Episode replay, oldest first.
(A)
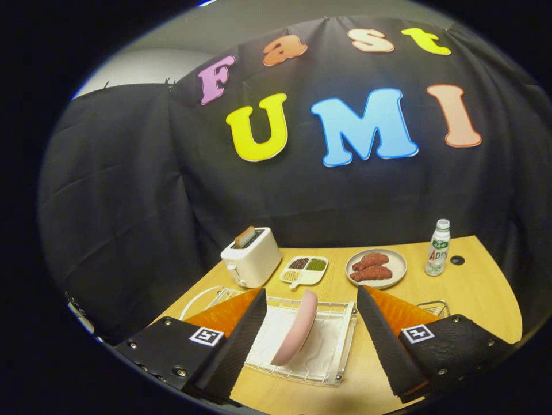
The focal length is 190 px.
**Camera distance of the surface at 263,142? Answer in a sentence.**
I'd say 74.7 centimetres.

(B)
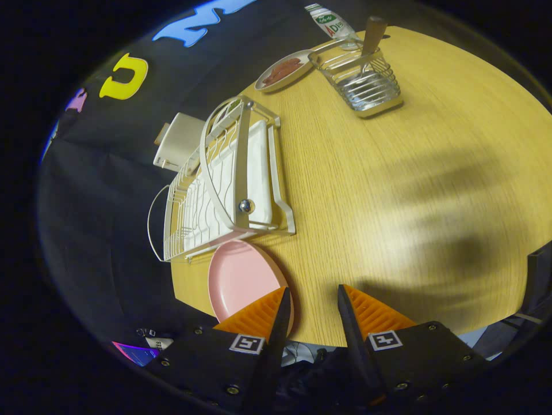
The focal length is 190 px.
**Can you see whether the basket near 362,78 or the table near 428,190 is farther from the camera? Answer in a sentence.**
The basket is the farther one.

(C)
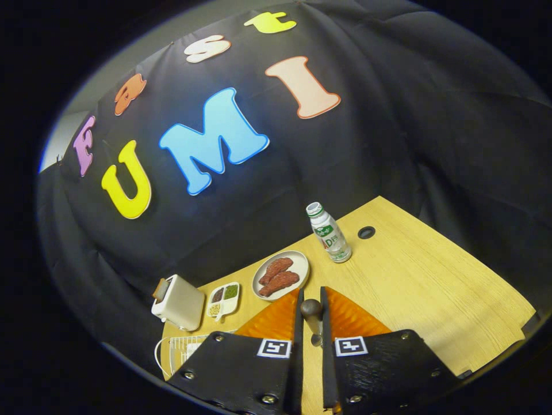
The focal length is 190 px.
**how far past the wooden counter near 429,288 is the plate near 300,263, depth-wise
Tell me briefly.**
About 30.6 centimetres further away.

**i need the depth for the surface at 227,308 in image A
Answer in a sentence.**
It's roughly 10.8 centimetres from the lens.

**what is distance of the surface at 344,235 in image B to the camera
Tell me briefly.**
Depth: 17.9 centimetres.

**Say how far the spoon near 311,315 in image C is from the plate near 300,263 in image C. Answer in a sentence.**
My estimate is 46.8 centimetres.

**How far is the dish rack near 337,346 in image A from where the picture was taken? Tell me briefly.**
About 20.6 centimetres.

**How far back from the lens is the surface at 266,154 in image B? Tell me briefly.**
Estimated at 29.9 centimetres.

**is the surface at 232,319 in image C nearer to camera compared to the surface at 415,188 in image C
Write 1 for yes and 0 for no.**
1

